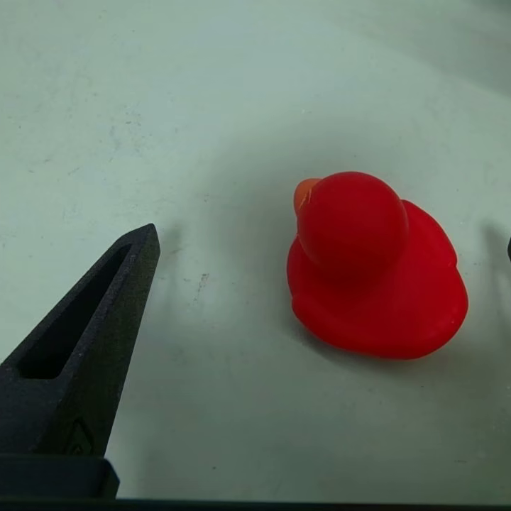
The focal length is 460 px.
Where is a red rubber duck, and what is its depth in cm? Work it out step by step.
Position in the image: (375, 281)
Edges: (288, 256), (459, 274)
Apparent span = √((459 - 288)² + (274 - 256)²) = 172 px
Physical span ≈ 4.5 cm
Depth = focal length · physical span / apparent span = 460 · 4.5 / 172 = 12.0 cm
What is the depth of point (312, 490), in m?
0.12
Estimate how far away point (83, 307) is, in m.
0.09
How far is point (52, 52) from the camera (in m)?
0.19
